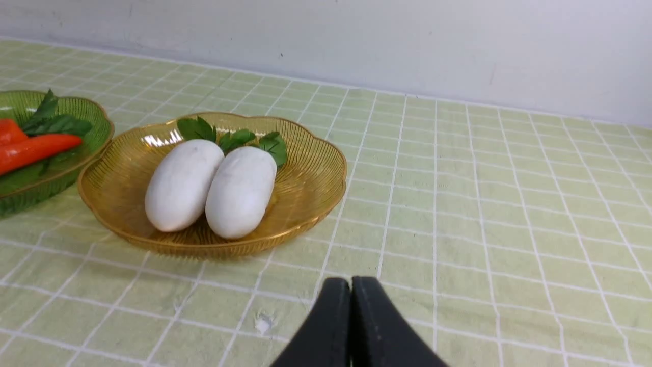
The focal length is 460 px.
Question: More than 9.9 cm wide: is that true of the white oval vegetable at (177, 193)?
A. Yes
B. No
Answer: B

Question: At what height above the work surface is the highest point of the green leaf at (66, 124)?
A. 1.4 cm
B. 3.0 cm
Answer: B

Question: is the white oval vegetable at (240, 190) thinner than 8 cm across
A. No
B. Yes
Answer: B

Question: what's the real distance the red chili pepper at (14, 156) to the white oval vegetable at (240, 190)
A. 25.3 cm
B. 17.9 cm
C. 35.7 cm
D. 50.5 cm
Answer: A

